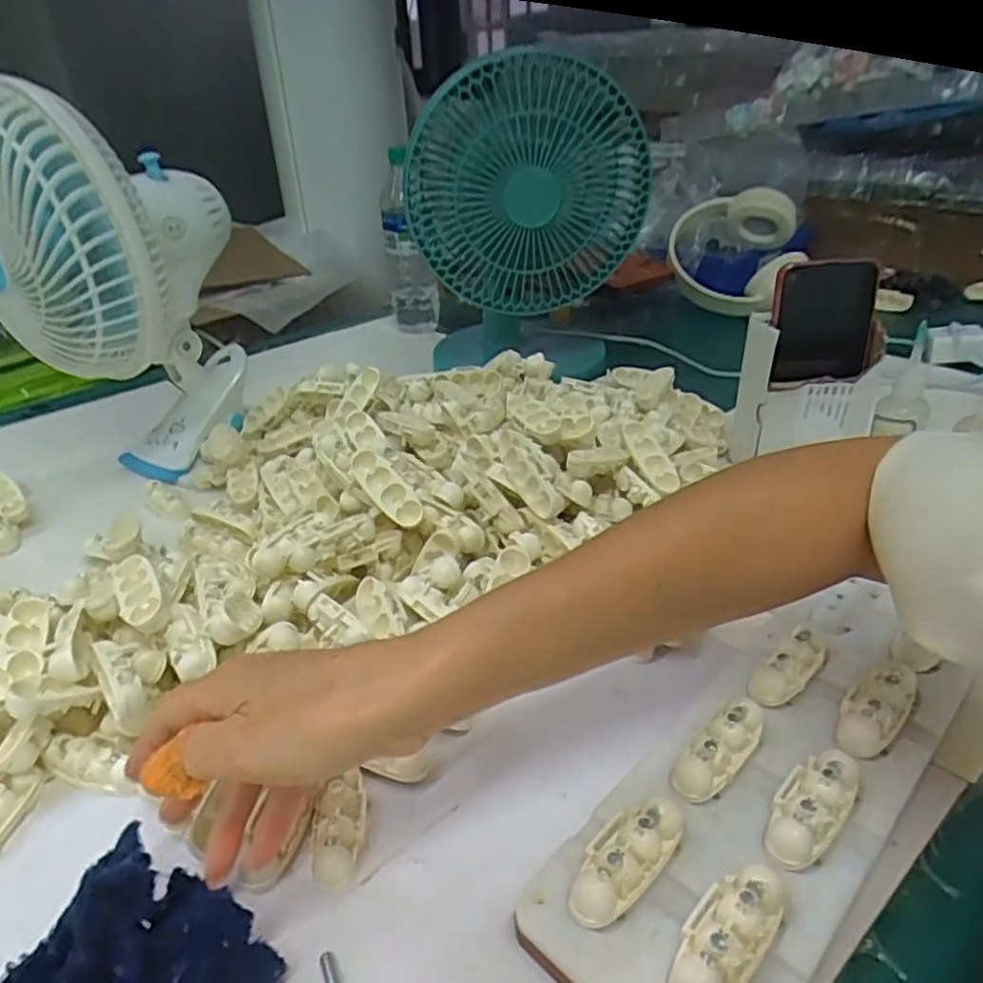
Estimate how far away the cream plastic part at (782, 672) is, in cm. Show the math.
Edges: (754, 701), (822, 639)
Physical size ≈ 4.9 cm
Size in pixels = √((822 − 754)² + (701 − 639)²) = 92 px
Focal length ≈ 710 px
Depth = focal length × physical size ÷ size in pixels = 710 × 4.9 ÷ 92 = 37.8 cm
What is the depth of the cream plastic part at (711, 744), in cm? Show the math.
Edges: (755, 702), (684, 798)
Physical size ≈ 5.7 cm
Size in pixels = √((755 − 684)² + (798 − 702)²) = 119 px
Depth = focal length × physical size ÷ size in pixels = 710 × 5.7 ÷ 119 = 34.0 cm
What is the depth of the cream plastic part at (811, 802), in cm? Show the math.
Edges: (846, 754), (774, 861)
Physical size ≈ 5.7 cm
Size in pixels = √((846 − 774)² + (861 − 754)²) = 129 px
Depth = focal length × physical size ÷ size in pixels = 710 × 5.7 ÷ 129 = 31.4 cm
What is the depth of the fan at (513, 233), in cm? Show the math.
Edges: (559, 52), (559, 377)
Physical size ≈ 32.7 cm
Size in pixels = 377 − 52 = 325 px
Depth = focal length × physical size ÷ size in pixels = 710 × 32.7 ÷ 325 = 71.4 cm
